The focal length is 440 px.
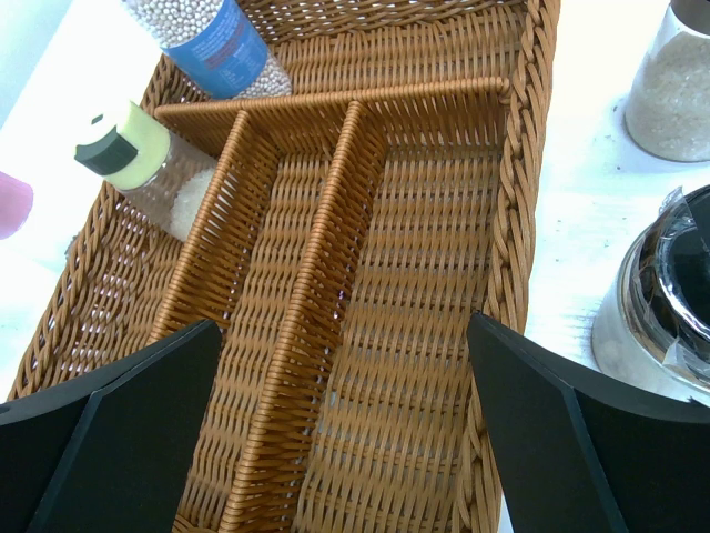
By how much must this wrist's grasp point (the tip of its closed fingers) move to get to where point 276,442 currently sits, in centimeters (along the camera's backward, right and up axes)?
(-5.9, -3.3, -6.3)

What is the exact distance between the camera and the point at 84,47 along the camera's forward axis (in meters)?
0.548

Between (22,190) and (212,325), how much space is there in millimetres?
273

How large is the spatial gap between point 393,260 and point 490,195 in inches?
2.67

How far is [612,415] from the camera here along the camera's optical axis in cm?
6.5

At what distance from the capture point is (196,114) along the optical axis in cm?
30.7

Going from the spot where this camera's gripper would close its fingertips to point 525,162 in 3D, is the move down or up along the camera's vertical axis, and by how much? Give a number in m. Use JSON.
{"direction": "up", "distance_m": 0.067}

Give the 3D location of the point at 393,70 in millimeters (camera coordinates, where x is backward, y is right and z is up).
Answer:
(-315, 26, 145)

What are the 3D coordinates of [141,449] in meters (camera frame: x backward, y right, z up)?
(-0.095, -0.047, -0.039)

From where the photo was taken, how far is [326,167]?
0.307 meters

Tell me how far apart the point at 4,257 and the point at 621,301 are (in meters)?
0.544

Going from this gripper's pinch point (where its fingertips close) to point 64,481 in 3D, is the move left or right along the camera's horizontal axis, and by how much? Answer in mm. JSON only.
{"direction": "left", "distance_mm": 43}

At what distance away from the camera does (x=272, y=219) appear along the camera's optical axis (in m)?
0.308

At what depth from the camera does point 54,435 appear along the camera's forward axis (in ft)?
0.225

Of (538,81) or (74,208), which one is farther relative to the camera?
(74,208)

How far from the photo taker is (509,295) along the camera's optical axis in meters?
0.177

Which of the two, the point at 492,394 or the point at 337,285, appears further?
the point at 337,285

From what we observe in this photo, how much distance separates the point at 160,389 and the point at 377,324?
158 millimetres

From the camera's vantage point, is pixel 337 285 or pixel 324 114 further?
pixel 324 114

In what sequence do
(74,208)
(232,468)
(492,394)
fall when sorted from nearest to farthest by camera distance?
(492,394), (232,468), (74,208)

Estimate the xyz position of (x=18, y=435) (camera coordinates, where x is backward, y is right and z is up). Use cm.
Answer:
(-6.2, -4.8, -2.4)

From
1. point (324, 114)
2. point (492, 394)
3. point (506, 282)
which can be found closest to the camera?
point (492, 394)

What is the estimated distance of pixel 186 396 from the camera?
0.392 ft

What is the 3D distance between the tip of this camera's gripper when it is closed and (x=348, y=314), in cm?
11.0

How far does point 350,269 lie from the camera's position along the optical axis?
0.862ft

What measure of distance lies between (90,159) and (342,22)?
215mm
